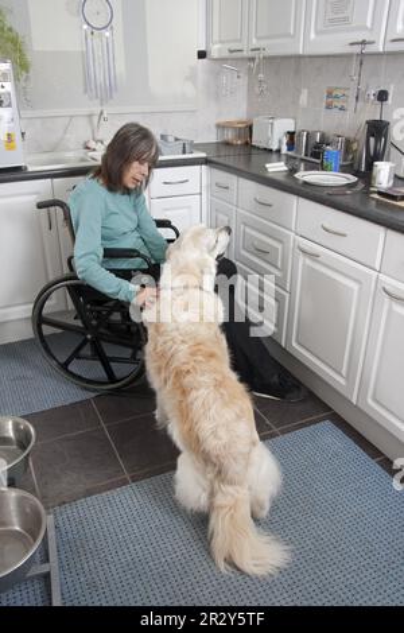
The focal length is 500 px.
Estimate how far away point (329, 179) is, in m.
2.361
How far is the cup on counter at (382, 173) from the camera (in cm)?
217.8
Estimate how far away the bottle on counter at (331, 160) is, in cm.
251.9
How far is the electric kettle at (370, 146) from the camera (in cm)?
241.4
